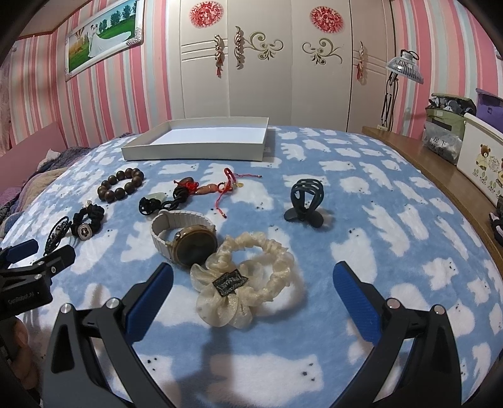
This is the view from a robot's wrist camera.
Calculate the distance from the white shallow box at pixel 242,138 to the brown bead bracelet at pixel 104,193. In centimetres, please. 33.7 centimeters
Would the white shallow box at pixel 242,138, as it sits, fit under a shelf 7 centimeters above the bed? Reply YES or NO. YES
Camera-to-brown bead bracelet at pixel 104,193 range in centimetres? 25.5 centimeters
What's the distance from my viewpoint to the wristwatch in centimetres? 16.3 centimeters
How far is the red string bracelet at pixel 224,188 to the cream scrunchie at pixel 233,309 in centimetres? 17.6 centimeters
